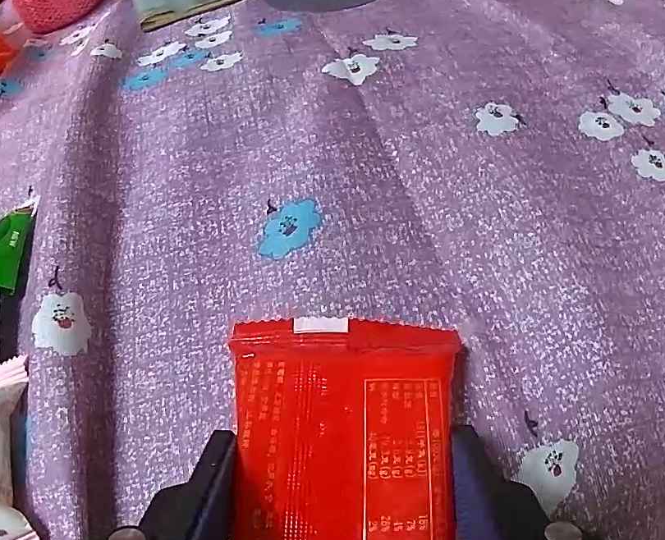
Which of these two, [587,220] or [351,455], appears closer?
[351,455]

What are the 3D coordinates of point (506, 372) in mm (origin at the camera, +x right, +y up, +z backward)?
(46, -27, -126)

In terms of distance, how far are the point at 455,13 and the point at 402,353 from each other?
8.19 inches

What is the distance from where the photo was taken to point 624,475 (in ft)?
0.34

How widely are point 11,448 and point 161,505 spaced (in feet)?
0.22

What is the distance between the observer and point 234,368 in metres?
0.12

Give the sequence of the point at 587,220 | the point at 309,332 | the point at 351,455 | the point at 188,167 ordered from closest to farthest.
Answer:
the point at 351,455, the point at 309,332, the point at 587,220, the point at 188,167

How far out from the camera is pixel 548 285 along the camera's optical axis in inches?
5.49

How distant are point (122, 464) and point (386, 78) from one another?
18.1 cm

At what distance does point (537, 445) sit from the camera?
113 mm

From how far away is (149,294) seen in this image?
154mm

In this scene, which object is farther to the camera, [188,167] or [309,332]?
[188,167]

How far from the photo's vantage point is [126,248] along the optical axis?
0.17 metres

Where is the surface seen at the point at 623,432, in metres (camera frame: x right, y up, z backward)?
(0.076, -0.041, -0.111)

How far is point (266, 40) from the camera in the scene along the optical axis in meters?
0.24

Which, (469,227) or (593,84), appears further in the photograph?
(593,84)

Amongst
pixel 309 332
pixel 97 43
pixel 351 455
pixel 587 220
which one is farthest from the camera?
pixel 97 43

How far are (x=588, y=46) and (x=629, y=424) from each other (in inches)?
7.56

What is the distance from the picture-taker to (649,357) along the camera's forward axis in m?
0.12

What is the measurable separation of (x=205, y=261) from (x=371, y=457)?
0.279ft

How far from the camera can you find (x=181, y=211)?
17.4 centimetres

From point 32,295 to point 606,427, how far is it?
0.573 ft

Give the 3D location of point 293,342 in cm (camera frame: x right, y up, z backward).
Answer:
(-1.0, -1.9, -12.9)
